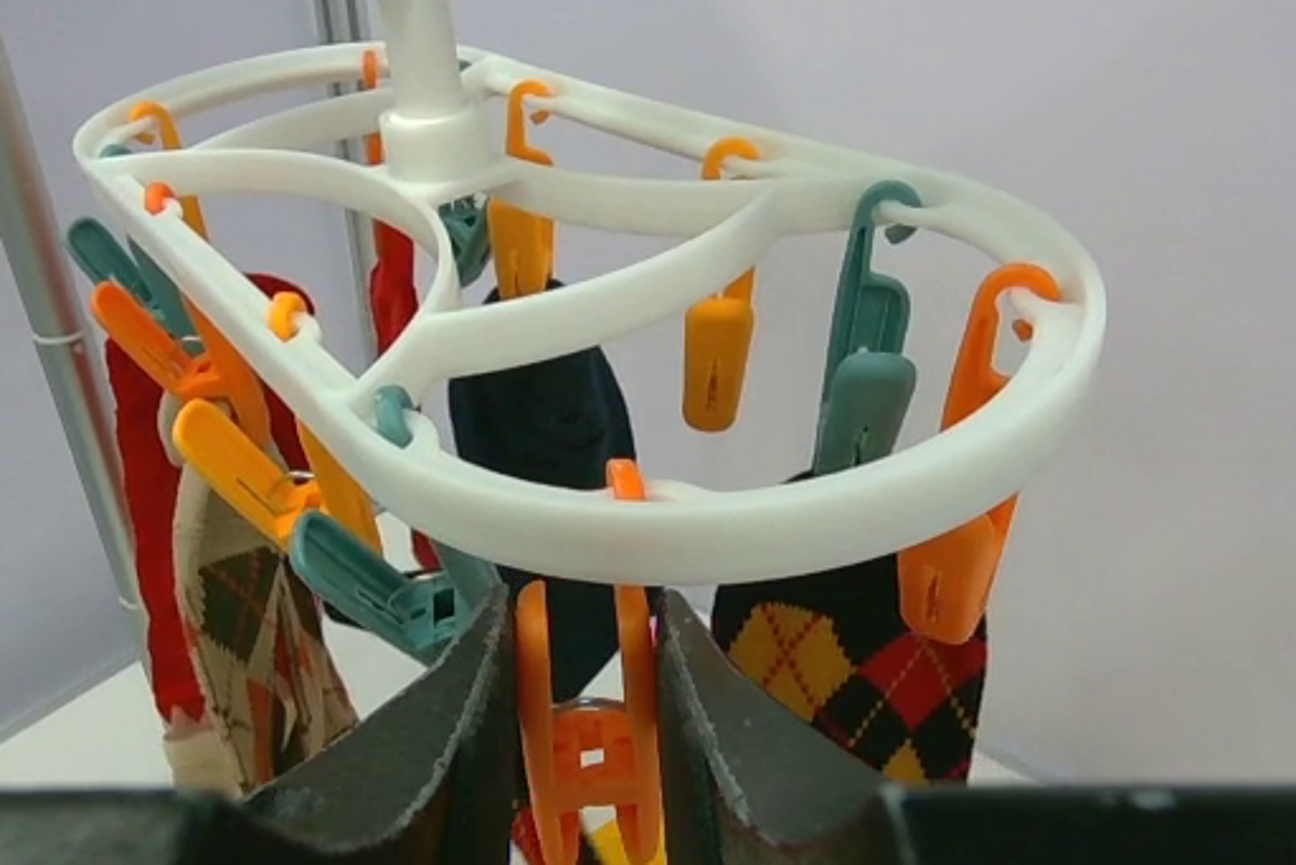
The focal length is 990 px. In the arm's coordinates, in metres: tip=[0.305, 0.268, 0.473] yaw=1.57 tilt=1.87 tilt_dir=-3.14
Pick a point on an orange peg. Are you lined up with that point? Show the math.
Orange peg: pixel (582, 764)
Going straight down, the gripper lands at: (586, 615)
Offset right in the picture ≈ 0.000 m
Offset up in the picture ≈ -0.009 m
Picture right, in the arm's axes = (cos(yaw), sin(yaw)) = (cos(1.57), sin(1.57)) = (0.001, 1.000)
Picture up, in the arm's axes = (-sin(yaw), cos(yaw)) = (-1.000, 0.001)
Move = offset right * picture right + offset up * picture up = 0.000 * (0.001, 1.000) + (-0.009) * (-1.000, 0.001) = (0.009, 0.000) m
New position = tip + move = (0.305, 0.268) + (0.009, 0.000) = (0.314, 0.268) m
Distance to move = sqrt(0.009^2 + 0.000^2) = 0.009 m
Lined up (within 0.02 m)? 0.009 < 0.02, so yes
